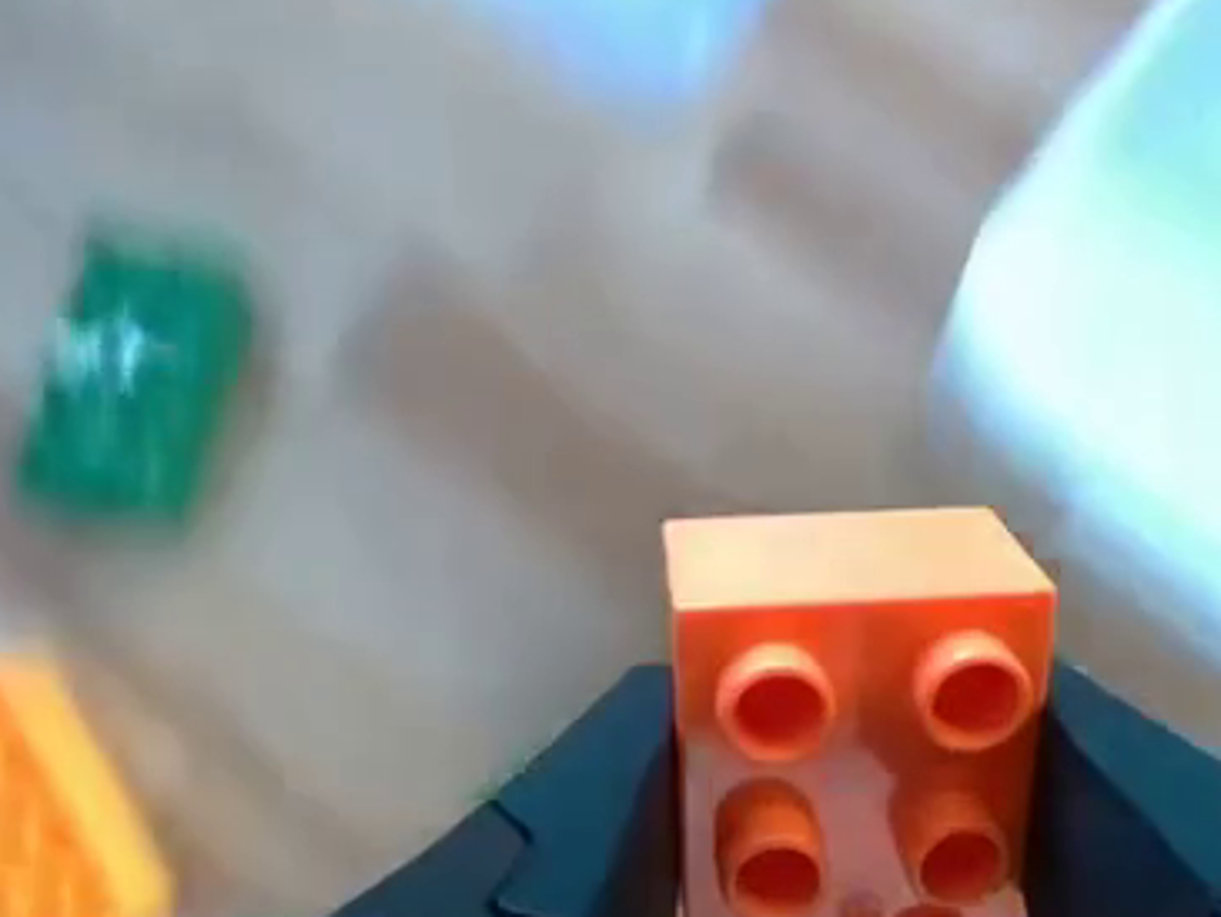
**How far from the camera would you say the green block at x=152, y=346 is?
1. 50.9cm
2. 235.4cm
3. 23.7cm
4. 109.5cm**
3

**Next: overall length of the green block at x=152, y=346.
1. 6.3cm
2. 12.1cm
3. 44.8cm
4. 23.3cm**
1

